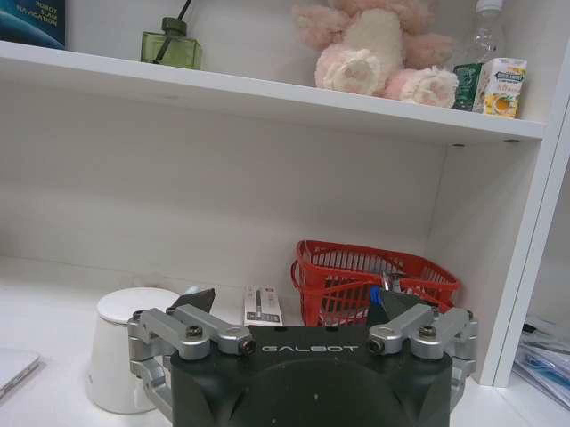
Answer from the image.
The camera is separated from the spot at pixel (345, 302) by 50.7 centimetres.
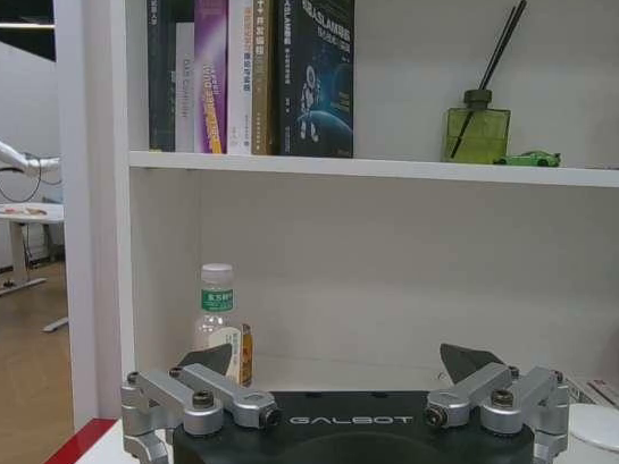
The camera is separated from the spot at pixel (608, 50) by 67.1 centimetres.
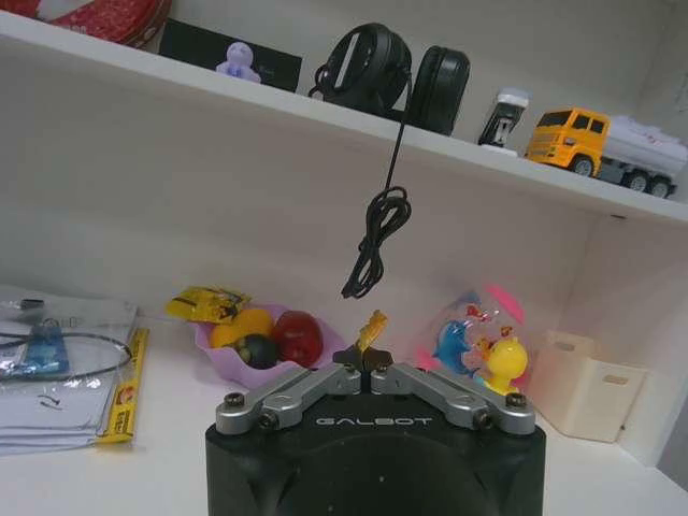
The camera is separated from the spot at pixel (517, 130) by 67.6 centimetres.
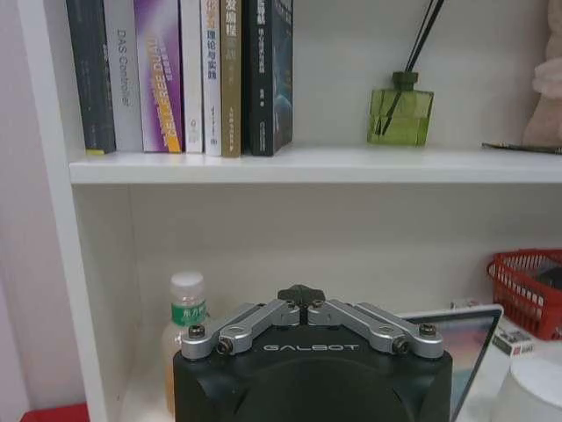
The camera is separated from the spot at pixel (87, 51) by 33.1 centimetres.
